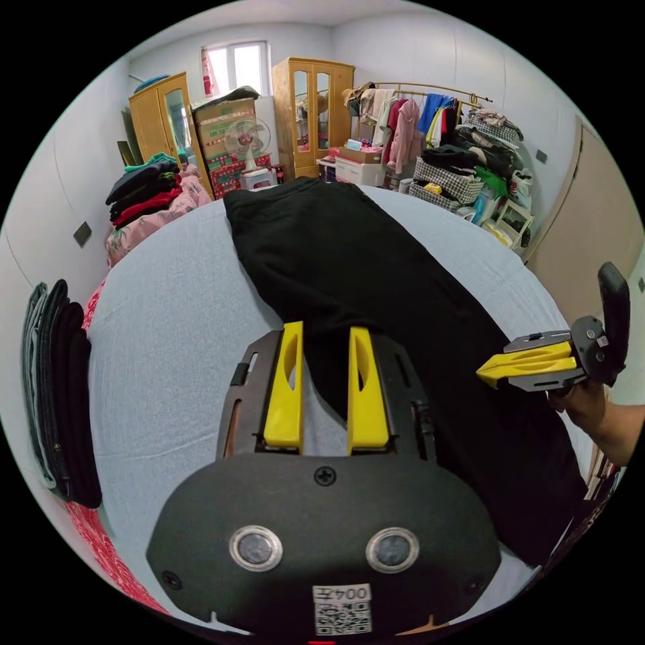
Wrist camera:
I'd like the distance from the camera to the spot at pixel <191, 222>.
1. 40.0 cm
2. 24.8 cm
1
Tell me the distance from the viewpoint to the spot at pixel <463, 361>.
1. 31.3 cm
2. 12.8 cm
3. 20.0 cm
3
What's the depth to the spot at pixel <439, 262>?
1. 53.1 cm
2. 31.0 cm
2
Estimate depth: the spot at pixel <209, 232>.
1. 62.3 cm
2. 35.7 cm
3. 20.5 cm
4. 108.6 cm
2
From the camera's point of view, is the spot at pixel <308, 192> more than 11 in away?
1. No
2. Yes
2
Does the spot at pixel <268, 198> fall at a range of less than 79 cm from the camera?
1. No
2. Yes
2
